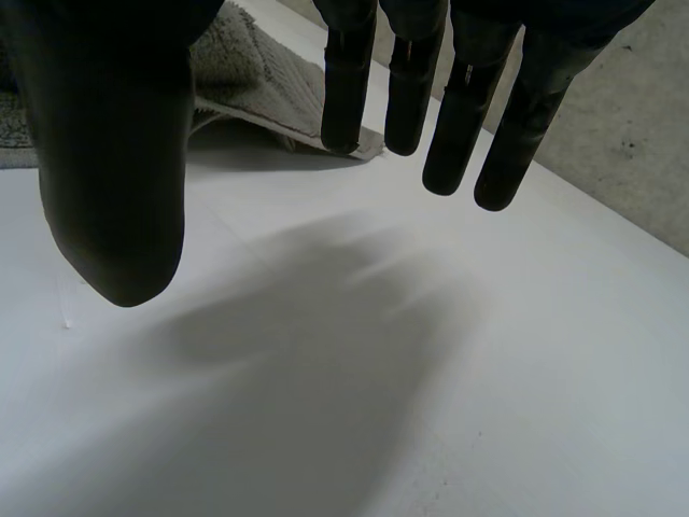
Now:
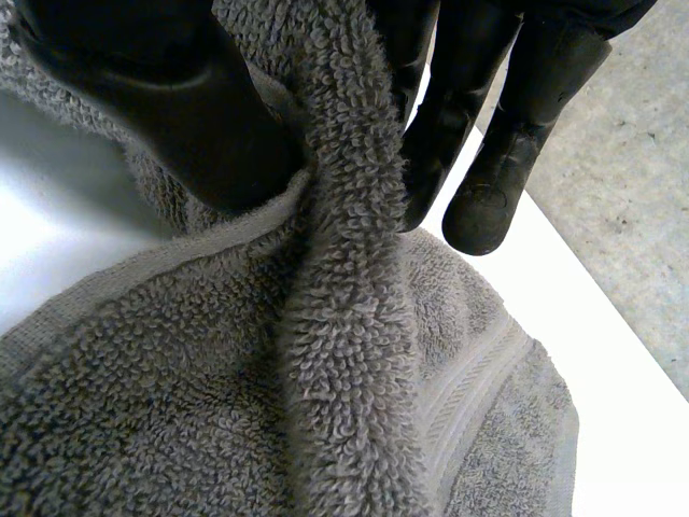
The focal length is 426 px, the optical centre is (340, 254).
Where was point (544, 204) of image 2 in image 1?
[541, 156]
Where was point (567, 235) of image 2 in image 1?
[576, 179]
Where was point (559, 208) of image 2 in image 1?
[558, 155]
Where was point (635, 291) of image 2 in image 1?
[671, 212]
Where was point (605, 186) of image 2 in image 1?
[598, 116]
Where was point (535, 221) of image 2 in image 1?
[536, 175]
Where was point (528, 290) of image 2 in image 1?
[551, 244]
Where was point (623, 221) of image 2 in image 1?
[630, 144]
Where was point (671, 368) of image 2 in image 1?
out of view
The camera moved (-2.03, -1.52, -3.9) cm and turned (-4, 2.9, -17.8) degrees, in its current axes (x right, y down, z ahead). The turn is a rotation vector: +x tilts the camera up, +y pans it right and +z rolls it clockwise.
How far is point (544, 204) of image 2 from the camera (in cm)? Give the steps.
Match in image 1: (541, 156)
Lens distortion: small
Corrected for the turn = (541, 156) rotated by (4, -2.9, 17.8) degrees = (542, 190)
Disparity in y = 190 - 204 = -14 px
Pixels from centre = 190 - 254 = -64 px
Depth = (focal length × move down - pixels from centre × move ahead) / disparity = (426 × (-1.52) - (-64) × (-3.9)) / (-14) = (-647.52 - 249.6) / (-14) = -897.12 / (-14) = 64.1 cm
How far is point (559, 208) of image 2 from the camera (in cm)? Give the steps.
Match in image 1: (558, 155)
Lens distortion: small
Corrected for the turn = (558, 155) rotated by (4, -2.9, 17.8) degrees = (558, 194)
Disparity in y = 194 - 208 = -14 px
Pixels from centre = 194 - 254 = -60 px
Depth = (focal length × move down - pixels from centre × move ahead) / disparity = (426 × (-1.52) - (-60) × (-3.9)) / (-14) = (-647.52 - 234) / (-14) = -881.52 / (-14) = 63.0 cm
